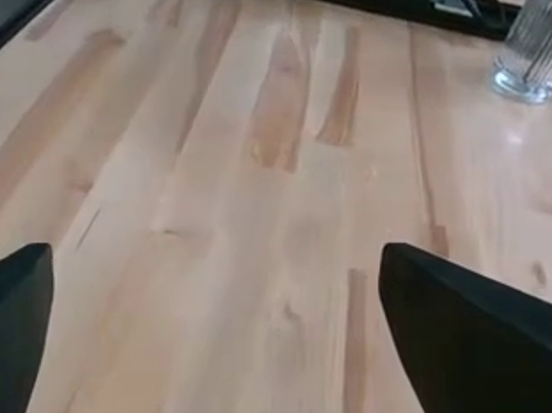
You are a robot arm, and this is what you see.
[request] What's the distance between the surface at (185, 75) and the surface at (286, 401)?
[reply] 30.8 centimetres
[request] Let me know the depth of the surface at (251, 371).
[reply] 31.1 centimetres
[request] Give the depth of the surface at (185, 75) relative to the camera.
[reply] 50.6 centimetres
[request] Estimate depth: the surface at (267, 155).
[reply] 44.9 centimetres
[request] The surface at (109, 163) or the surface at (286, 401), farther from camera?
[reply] the surface at (109, 163)
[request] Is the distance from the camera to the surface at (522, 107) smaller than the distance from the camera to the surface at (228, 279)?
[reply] no
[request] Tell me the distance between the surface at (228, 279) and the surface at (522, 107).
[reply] 38.2 centimetres
